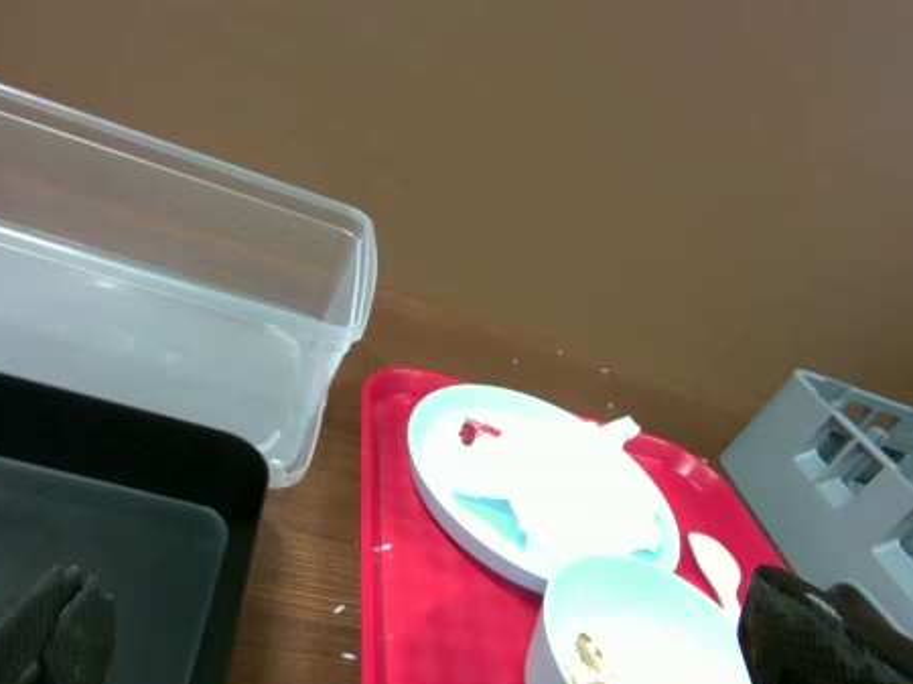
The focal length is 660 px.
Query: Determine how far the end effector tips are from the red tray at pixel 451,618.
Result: Around 24.6 cm, I'd say.
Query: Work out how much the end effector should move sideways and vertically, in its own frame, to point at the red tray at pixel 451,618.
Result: You'd move 1.2 cm to the right and 18.1 cm down.
